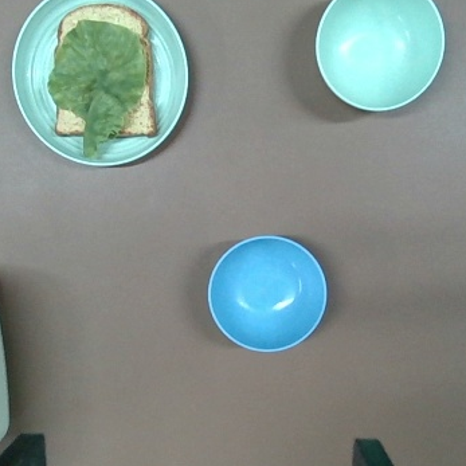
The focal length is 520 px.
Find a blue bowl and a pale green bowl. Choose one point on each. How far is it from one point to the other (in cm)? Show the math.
Blue bowl: at (269, 284), depth ≈ 64.0 cm
Pale green bowl: at (382, 39), depth ≈ 58.4 cm
Offset in the image plane ≈ 30.4 cm
Depth offset = 64.0 - 58.4 = 5.6 cm
Total distance = √(offset in the image plane² + depth offset²) = √(30.4² + 5.6²) = 30.9 cm
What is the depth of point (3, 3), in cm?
59.5
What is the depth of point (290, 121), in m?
0.614
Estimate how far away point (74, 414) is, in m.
0.681
